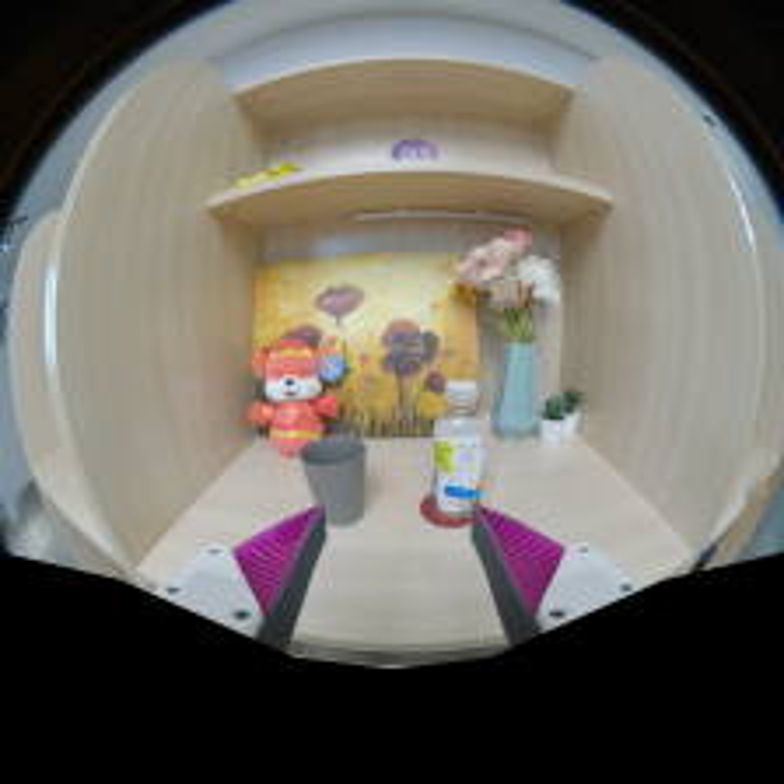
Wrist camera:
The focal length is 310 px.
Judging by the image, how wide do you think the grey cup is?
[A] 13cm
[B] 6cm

[B]

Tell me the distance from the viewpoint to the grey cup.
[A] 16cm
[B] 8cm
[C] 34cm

[C]

